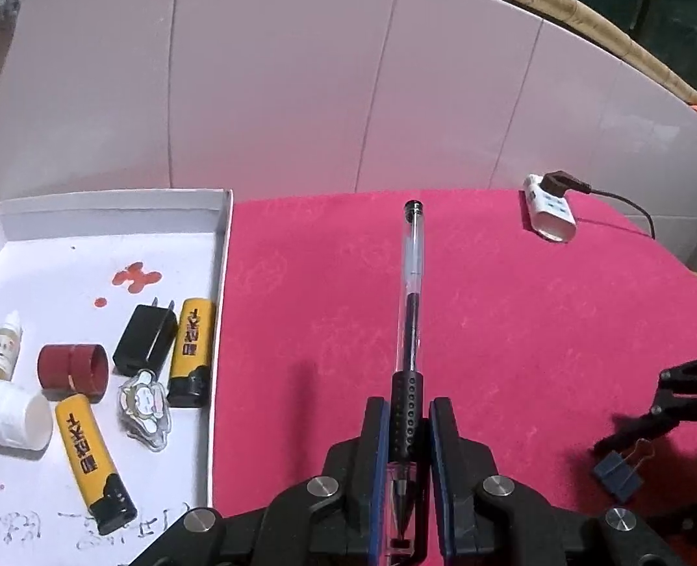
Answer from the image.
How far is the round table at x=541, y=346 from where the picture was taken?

about 28.5 cm

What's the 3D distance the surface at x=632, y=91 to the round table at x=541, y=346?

about 52.4 cm

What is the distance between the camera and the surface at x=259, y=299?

about 28.7 cm

